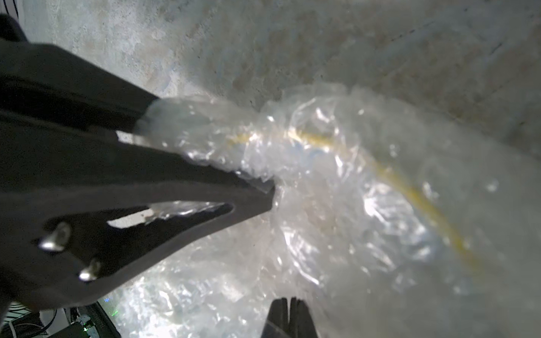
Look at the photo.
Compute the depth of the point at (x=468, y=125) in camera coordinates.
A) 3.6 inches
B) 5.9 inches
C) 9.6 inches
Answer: A
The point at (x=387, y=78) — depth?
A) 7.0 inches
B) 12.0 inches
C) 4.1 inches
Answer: C
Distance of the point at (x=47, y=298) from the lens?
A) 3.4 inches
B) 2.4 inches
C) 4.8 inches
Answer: A
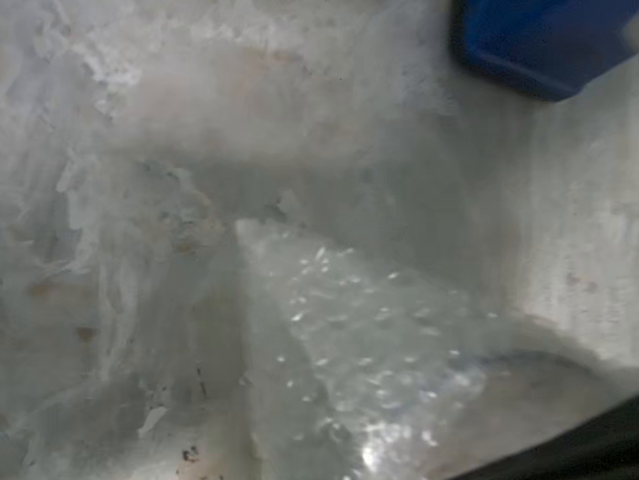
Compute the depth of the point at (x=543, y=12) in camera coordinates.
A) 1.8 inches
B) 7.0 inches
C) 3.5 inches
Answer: B
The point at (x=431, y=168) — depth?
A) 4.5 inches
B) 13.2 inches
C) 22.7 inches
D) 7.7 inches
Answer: D
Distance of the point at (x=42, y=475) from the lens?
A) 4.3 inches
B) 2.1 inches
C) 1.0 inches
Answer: A
